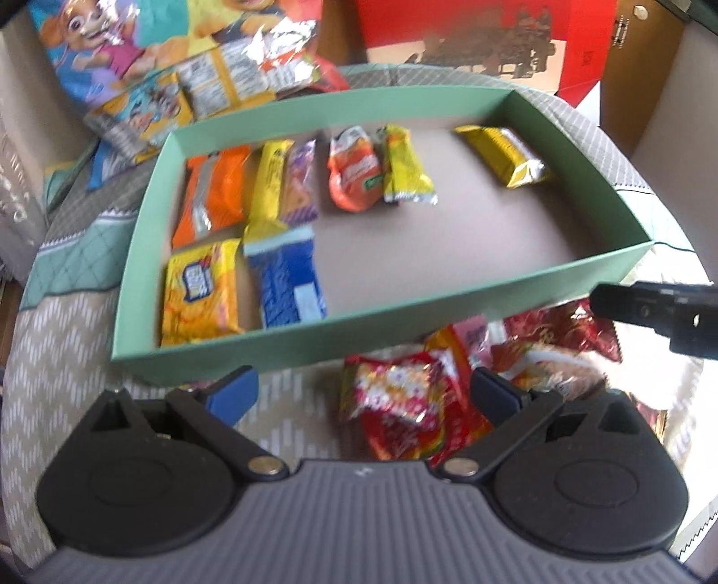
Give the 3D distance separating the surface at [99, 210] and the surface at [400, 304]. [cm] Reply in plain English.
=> The distance of the surface at [99, 210] from the surface at [400, 304] is about 37.4 centimeters.
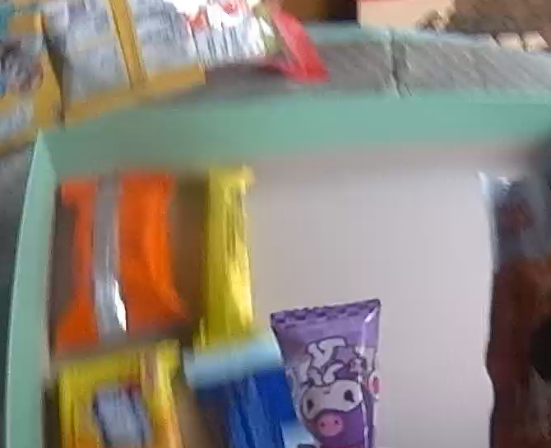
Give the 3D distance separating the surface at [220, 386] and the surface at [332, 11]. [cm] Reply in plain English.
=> The distance of the surface at [220, 386] from the surface at [332, 11] is about 36.8 centimeters.
